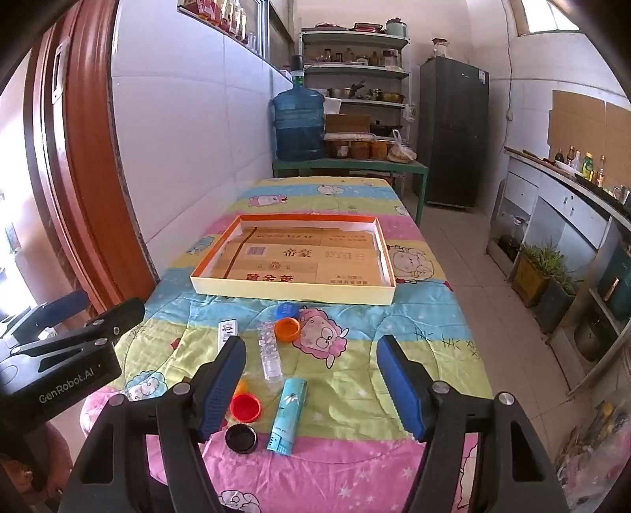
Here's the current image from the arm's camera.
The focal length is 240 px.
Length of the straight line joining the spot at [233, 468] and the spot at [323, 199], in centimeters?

65.6 cm.

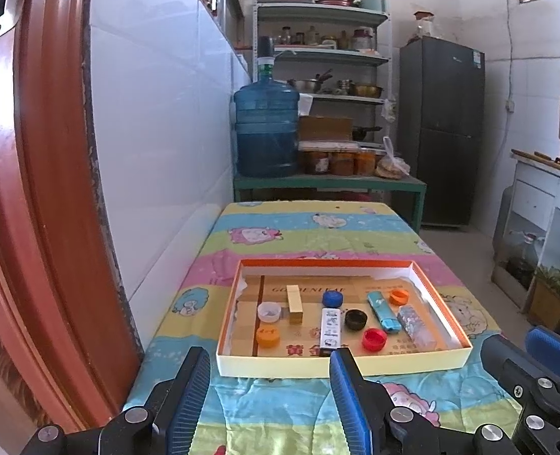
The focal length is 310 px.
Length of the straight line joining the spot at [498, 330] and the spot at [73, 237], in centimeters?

55.2 cm.

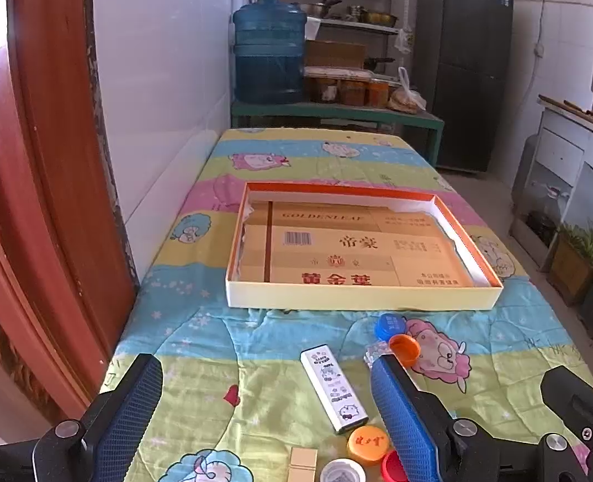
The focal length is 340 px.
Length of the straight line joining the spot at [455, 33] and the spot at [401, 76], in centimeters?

109.2 cm.

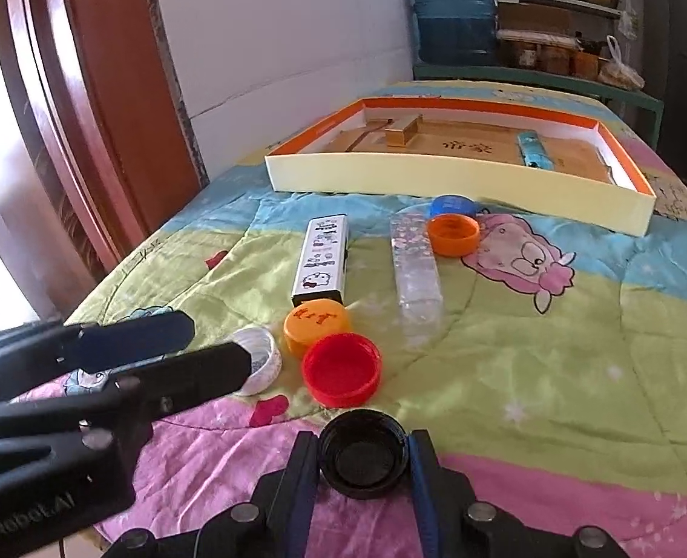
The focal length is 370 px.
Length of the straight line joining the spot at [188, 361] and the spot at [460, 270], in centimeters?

14.4 cm.

